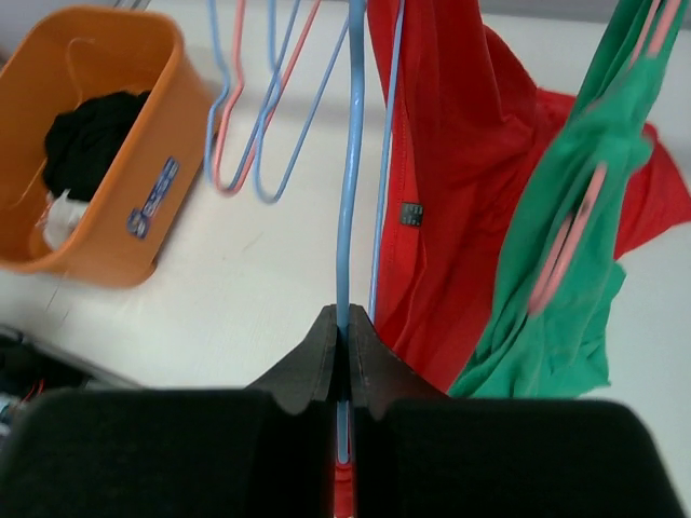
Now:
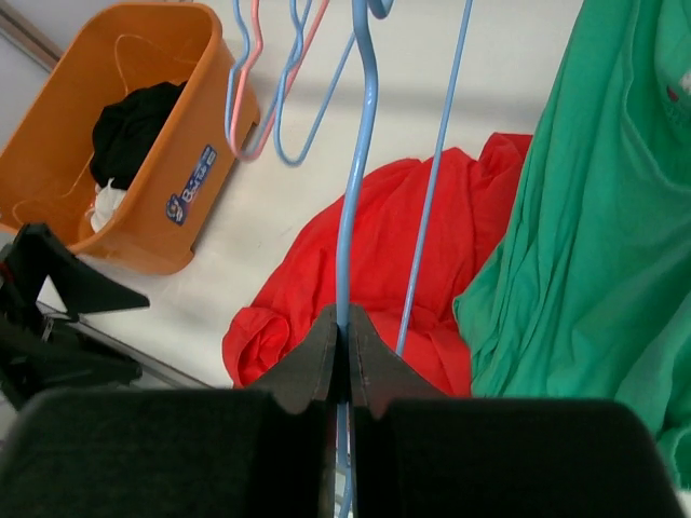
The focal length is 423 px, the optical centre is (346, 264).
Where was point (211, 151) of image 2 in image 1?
[173, 163]
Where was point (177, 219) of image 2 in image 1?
[138, 233]
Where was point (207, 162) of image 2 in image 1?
[169, 175]
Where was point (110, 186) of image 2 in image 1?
[66, 197]
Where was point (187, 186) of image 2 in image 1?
[149, 199]
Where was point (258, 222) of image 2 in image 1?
[223, 234]
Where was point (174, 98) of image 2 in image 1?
[135, 110]
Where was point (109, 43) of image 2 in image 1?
[61, 48]
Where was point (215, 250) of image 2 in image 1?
[178, 263]
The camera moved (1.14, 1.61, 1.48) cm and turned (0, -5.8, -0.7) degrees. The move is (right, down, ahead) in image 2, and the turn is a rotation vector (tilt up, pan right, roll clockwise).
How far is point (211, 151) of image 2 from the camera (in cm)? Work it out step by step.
Same point in image 1: (173, 163)
Lens distortion: small
With the camera's turn undone = (173, 163) rotated by (0, 5.8, 0.7) degrees = (222, 165)
Disparity in y = 165 − 151 = 14 px
Pixels from centre = 165 − 264 = -99 px
Depth = (focal length × move down − pixels from centre × move ahead) / disparity = (423 × 1.61 − (-99) × 1.48) / 14 = (681.03 − (-146.52)) / 14 = 827.55 / 14 = 59.1 cm
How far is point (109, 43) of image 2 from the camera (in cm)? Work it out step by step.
Same point in image 1: (61, 48)
Lens distortion: small
With the camera's turn undone = (61, 48) rotated by (0, 5.8, 0.7) degrees = (122, 58)
Disparity in y = 58 − 43 = 15 px
Pixels from centre = 58 − 264 = -206 px
Depth = (focal length × move down − pixels from centre × move ahead) / disparity = (423 × 1.61 − (-206) × 1.48) / 15 = (681.03 − (-304.88)) / 15 = 985.91 / 15 = 65.7 cm
